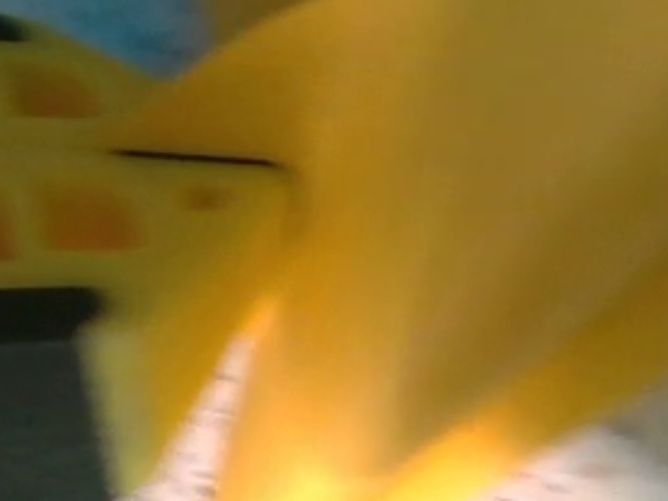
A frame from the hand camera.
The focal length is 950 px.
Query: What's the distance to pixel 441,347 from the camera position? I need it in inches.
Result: Seen from the camera, pixel 441,347 lies at a depth of 4.1 inches.
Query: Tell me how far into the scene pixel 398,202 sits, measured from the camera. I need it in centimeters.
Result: The distance from the camera to pixel 398,202 is 10.5 centimeters.
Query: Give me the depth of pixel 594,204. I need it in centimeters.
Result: Pixel 594,204 sits 9.0 centimeters from the camera.
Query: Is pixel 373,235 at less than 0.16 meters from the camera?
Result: yes
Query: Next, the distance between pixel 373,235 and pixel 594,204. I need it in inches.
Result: The direct distance between pixel 373,235 and pixel 594,204 works out to 1.0 inches.
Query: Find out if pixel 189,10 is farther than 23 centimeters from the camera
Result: no
